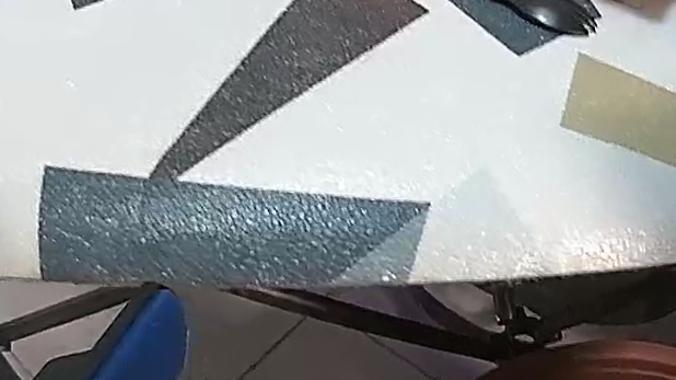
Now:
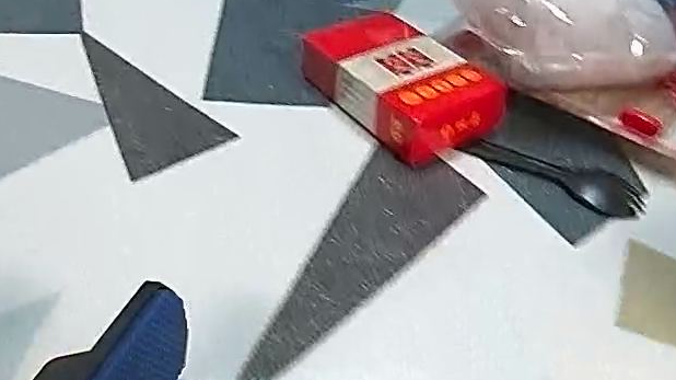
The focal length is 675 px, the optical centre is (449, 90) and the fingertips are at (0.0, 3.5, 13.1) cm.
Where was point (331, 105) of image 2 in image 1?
out of view
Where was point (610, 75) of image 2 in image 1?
out of view
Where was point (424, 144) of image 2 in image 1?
out of view
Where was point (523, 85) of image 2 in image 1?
out of view
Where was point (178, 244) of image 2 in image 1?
[113, 59]
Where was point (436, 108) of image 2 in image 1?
out of view
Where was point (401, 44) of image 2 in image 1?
out of view
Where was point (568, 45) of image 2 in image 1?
out of view
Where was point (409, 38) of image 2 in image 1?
out of view
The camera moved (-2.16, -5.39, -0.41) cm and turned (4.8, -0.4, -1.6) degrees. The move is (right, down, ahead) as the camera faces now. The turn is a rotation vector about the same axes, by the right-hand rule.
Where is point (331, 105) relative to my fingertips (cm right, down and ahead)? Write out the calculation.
Match in image 1: out of view, so can't triangulate
Depth: about 31.9 cm
Right of the camera = (x - centre x) * depth / focal length = (331 - 449) * 31.9 / 675 = -5.6 cm
Down from the camera = (y - centre y) * depth / focal length = (105 - 90) * 31.9 / 675 = 0.7 cm
From the fingertips = (right, down, depth) - fingertips = (-5.6, 0.7, 31.9) - (0.0, 3.5, 13.1) = (-5.6, -2.8, 18.8) cm
Between the fingers? no
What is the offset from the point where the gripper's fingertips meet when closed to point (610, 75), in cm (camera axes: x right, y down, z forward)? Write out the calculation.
Match in image 1: out of view, so can't triangulate
Depth: about 32.0 cm
Right of the camera: about 7.8 cm
Down from the camera: about -0.8 cm
From the fingertips = (right, down, depth) - fingertips = (7.8, -0.8, 32.0) - (0.0, 3.5, 13.1) = (7.8, -4.3, 18.9) cm
Between the fingers? no
